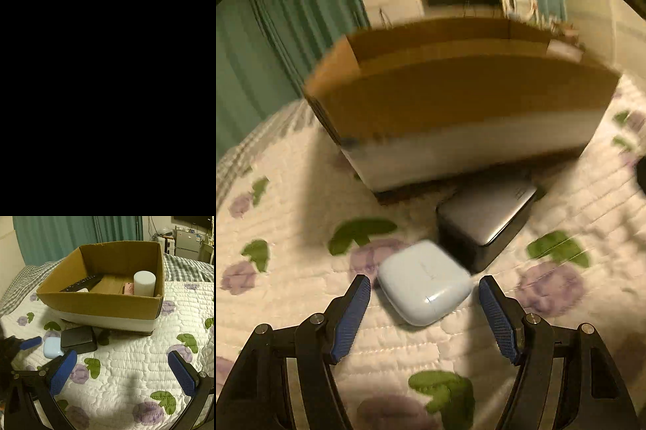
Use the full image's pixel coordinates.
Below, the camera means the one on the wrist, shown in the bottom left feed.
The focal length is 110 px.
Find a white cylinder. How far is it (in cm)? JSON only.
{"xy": [144, 283], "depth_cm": 13.9}
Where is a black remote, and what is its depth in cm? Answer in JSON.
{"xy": [84, 283], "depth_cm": 23.9}
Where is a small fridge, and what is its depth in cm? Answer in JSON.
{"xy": [187, 244], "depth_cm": 112.3}
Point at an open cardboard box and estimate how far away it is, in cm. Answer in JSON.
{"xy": [103, 306], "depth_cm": 13.8}
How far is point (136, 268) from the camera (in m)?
0.272
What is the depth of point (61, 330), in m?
0.225
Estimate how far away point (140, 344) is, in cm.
18.7
